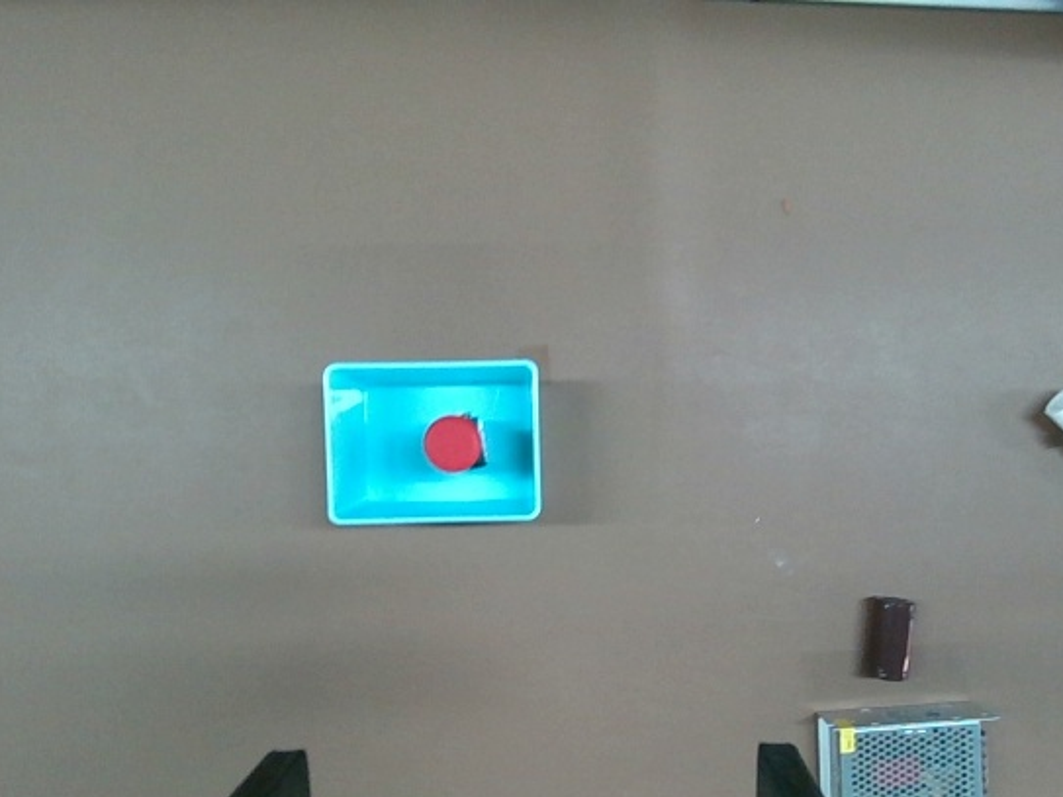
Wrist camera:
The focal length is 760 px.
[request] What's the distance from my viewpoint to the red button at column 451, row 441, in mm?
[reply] Estimated at 501 millimeters.
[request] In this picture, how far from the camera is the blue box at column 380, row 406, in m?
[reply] Roughly 0.578 meters from the viewpoint.
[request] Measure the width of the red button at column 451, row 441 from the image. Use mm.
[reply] Something like 39 millimeters.
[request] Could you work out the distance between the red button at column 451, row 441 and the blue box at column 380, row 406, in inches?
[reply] approx 4.2 inches
